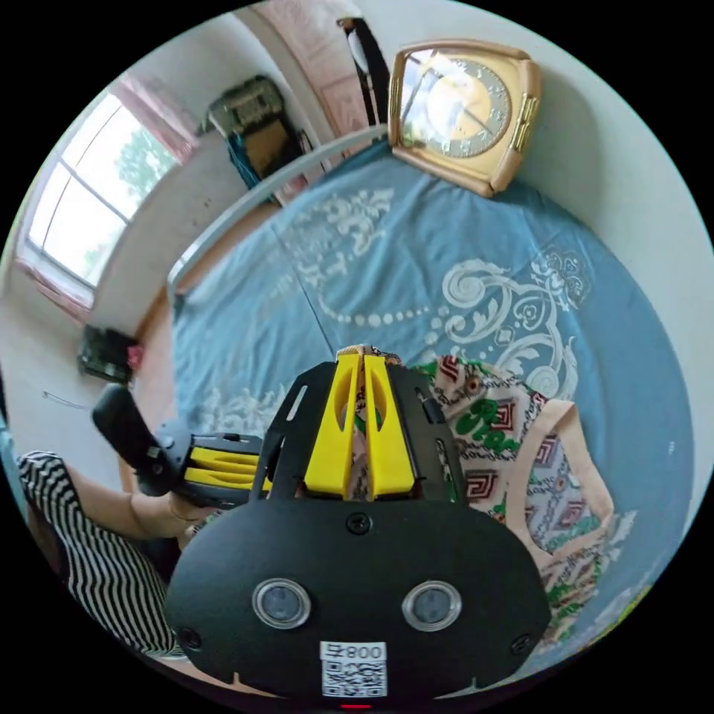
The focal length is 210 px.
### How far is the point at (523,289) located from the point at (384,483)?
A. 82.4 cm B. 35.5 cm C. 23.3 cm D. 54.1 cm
B

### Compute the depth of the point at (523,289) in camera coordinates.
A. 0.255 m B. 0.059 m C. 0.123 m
A

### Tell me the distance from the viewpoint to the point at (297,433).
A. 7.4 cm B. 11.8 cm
A

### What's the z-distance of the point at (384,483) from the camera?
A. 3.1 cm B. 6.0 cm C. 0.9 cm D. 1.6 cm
B

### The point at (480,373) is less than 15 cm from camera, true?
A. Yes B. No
B

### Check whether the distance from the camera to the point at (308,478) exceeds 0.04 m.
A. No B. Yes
B

